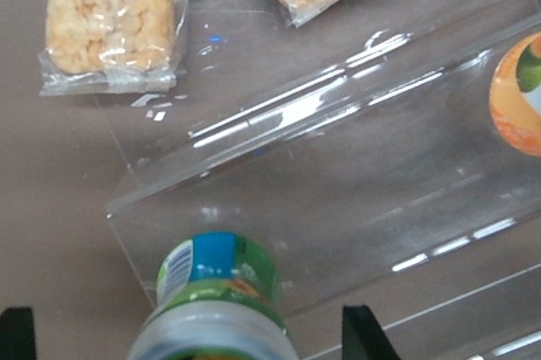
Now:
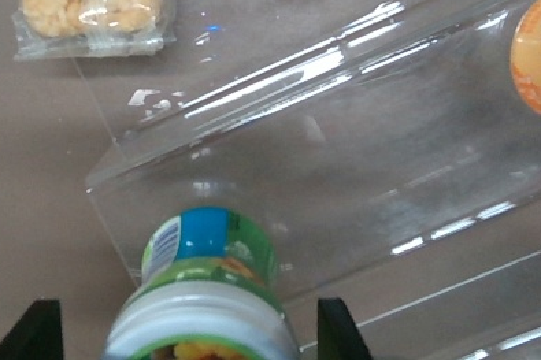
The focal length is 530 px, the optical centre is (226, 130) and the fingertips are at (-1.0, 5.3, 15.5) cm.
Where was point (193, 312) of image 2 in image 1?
[206, 329]
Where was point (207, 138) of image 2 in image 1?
[215, 169]
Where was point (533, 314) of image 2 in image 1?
[524, 326]
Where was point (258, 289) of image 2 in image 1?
[262, 307]
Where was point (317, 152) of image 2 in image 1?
[316, 180]
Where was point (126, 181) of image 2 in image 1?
[142, 207]
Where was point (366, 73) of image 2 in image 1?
[360, 110]
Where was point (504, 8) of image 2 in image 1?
[487, 50]
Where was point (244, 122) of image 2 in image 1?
[249, 154]
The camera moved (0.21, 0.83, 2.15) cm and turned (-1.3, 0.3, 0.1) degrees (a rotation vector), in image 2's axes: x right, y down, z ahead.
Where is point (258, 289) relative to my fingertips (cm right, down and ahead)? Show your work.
Same point in image 1: (262, 307)
Lens distortion: small
Corrected for the turn = (262, 307) rotated by (1.3, -0.3, -0.1) degrees = (259, 294)
Parallax in y = 294 − 289 = 5 px, too small to triangulate
Depth ≈ 14.3 cm
Right of the camera = (x − centre x) × depth ÷ focal length = (258 − 226) × 14.3 ÷ 530 = 0.9 cm
Down from the camera = (y − centre y) × depth ÷ focal length = (289 − 130) × 14.3 ÷ 530 = 4.3 cm
From the fingertips = (right, down, depth) − fingertips = (0.9, 4.3, 14.3) − (-1.0, 5.3, 15.5) = (1.9, -1.0, -1.2) cm
Is that point where the fingertips would close? maybe
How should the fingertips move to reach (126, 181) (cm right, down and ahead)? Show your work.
Same point in image 1: (142, 207)
Lens distortion: small
Corrected for the turn = (142, 207) rotated by (1.3, -0.3, -0.1) degrees = (140, 195)
Parallax in x = 140 − 126 = 14 px
Pixels from centre = 140 − 226 = -86 px
Depth = (focal length × move right − pixels from centre × move ahead) ÷ parallax = (530 × 0.21 − (-86) × 2.15) ÷ 14 = (111.3 − (-184.9)) ÷ 14 = 296.2 ÷ 14 = 21.2 cm
Right of the camera = (x − centre x) × depth ÷ focal length = (126 − 226) × 21.2 ÷ 530 = -4.0 cm
Down from the camera = (y − centre y) × depth ÷ focal length = (181 − 130) × 21.2 ÷ 530 = 2.0 cm
From the fingertips = (right, down, depth) − fingertips = (-4.0, 2.0, 21.2) − (-1.0, 5.3, 15.5) = (-3.0, -3.3, 5.7) cm
Is that point where the fingertips would close? no
